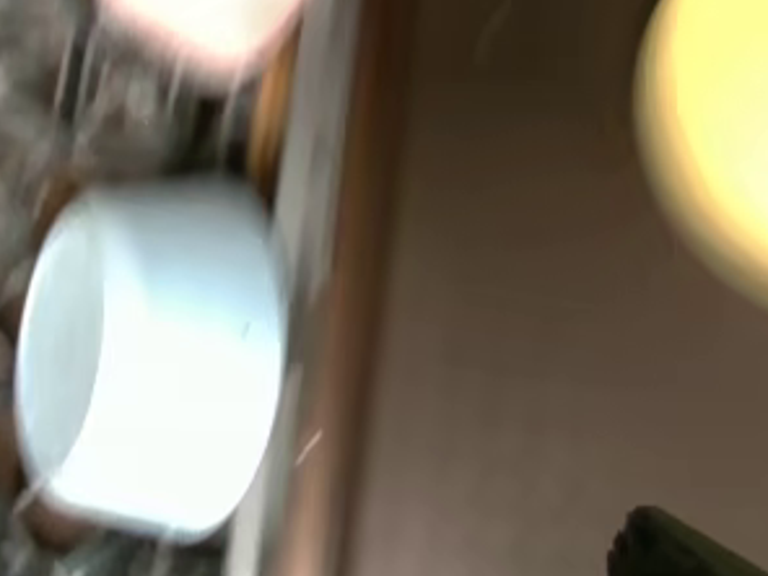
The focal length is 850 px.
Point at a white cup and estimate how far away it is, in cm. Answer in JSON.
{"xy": [149, 367], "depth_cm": 23.2}
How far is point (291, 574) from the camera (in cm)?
32.9
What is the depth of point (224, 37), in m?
0.282
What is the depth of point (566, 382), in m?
0.336
